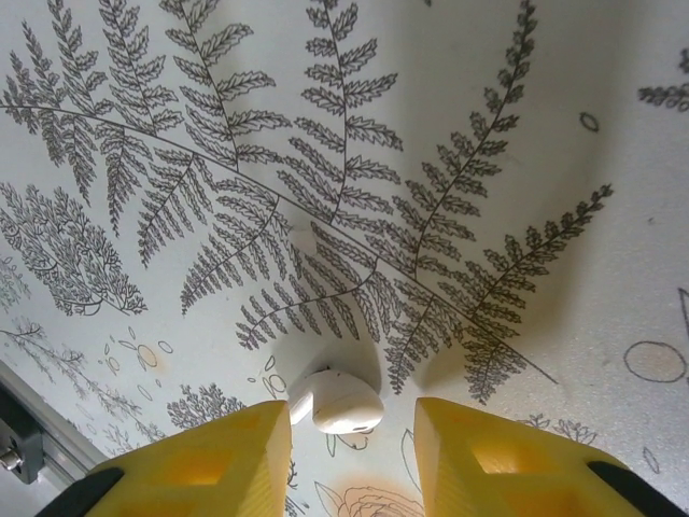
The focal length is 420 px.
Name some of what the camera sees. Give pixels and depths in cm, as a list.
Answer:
- white earbud [336,401]: 9.4 cm

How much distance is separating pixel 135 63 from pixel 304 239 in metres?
0.056

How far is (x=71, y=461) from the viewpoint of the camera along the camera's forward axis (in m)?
0.239

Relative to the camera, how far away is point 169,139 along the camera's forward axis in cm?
9.9

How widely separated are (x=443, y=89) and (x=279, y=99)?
0.032 meters

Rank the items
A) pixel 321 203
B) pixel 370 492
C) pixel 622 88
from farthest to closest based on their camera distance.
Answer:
pixel 370 492 → pixel 321 203 → pixel 622 88

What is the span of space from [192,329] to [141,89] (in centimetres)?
6.7

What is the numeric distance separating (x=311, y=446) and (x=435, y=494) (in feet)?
0.182

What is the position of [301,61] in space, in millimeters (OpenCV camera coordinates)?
(-8, -35, 76)

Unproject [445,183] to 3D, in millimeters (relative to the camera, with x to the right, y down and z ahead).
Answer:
(17, -13, 73)

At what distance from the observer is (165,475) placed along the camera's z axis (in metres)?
0.064

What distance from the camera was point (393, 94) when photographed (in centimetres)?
7.1

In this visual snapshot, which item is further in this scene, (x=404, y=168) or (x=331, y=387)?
(x=331, y=387)

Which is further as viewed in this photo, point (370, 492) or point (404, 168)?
point (370, 492)

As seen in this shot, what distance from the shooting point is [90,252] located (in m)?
0.136

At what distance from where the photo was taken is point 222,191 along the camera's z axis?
0.320 feet

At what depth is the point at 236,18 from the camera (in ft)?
0.256

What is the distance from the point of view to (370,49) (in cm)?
6.9
